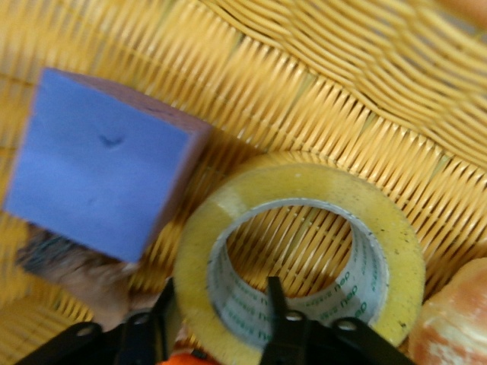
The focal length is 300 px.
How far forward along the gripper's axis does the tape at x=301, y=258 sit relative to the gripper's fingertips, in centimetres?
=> 1.6
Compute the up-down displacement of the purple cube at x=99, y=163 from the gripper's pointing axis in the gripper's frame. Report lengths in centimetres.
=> up 7.3
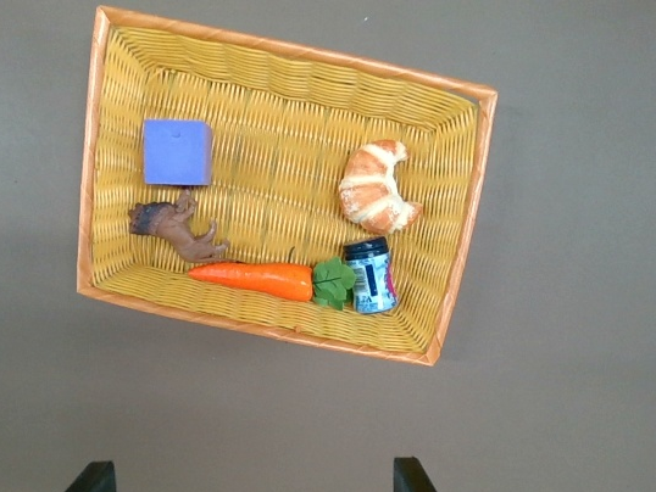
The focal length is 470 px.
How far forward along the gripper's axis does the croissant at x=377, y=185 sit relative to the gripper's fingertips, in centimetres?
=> 33.6
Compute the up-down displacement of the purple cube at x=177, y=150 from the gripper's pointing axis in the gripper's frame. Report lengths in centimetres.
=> up 16.5
